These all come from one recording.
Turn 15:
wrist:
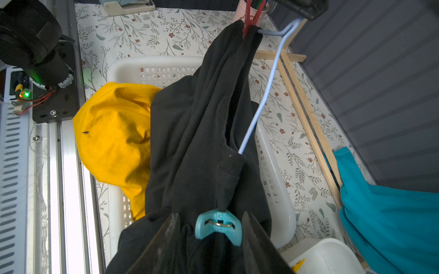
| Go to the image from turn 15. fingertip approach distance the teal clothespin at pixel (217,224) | 17 mm |
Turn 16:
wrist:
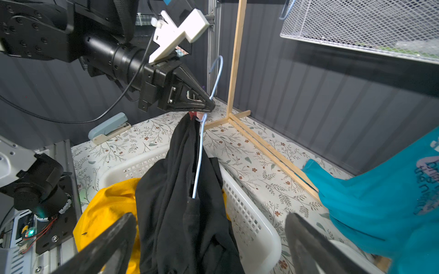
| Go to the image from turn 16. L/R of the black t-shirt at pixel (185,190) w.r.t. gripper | left |
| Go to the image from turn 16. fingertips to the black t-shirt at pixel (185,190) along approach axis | 140 mm |
